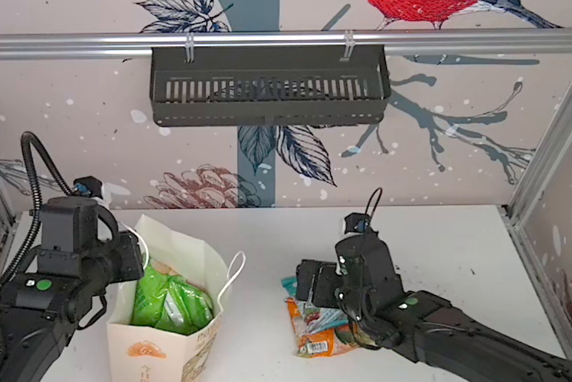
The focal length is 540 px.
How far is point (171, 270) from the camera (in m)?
0.93
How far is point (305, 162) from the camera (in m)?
1.18
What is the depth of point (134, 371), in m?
0.80
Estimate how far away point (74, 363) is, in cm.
99.8
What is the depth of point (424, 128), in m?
1.11
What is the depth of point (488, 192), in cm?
121.9
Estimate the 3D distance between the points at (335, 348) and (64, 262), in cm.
54.3
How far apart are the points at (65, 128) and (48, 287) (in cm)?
61.9
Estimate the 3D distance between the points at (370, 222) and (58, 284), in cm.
45.2
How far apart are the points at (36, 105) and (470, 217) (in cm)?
97.0
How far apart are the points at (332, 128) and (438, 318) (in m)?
0.60
